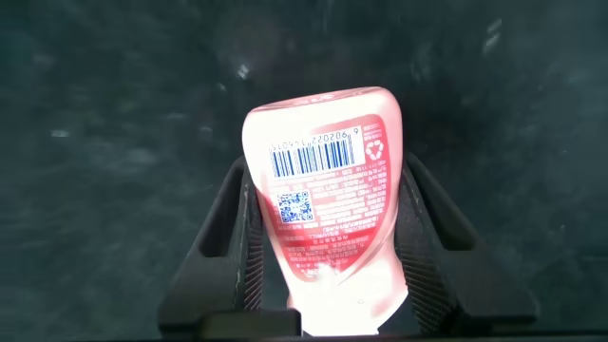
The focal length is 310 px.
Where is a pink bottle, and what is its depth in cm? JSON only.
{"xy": [324, 138], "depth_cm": 9.6}
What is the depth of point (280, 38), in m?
0.119
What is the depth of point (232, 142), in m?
0.130
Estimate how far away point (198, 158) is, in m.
0.131
